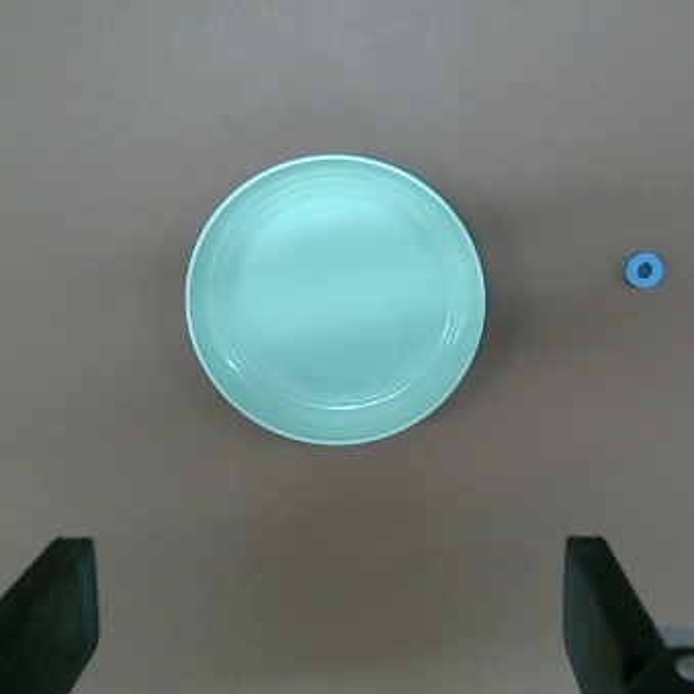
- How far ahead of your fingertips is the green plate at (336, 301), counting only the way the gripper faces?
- ~38.2cm
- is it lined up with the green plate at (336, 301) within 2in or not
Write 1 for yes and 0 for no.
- 1
